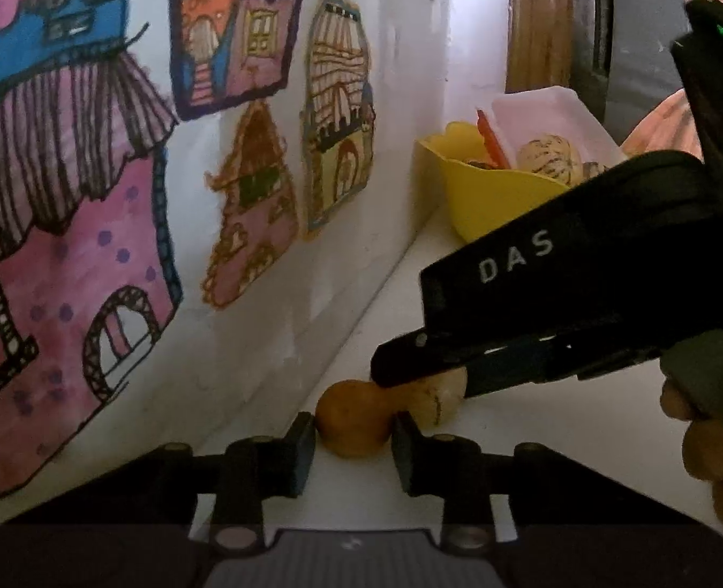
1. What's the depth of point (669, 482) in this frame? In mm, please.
141 mm
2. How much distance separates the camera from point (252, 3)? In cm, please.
7.9 cm
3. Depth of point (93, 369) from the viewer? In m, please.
0.067 m
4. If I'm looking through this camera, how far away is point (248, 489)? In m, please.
0.076 m
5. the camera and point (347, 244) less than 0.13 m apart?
no
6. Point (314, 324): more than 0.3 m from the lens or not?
no
